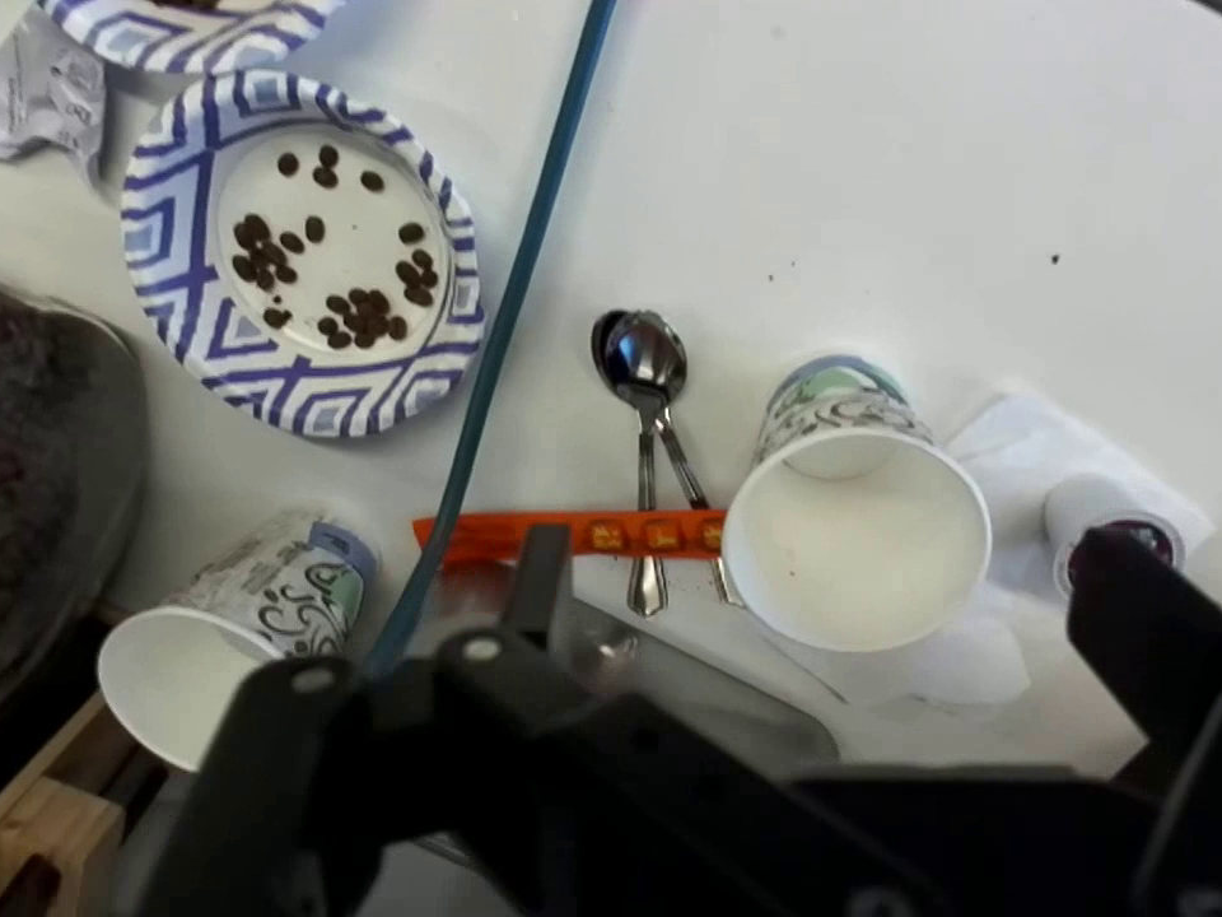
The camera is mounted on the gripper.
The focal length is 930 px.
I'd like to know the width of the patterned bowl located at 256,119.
About 0.139 meters, judging by the image.
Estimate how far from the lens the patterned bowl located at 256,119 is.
About 0.368 meters.
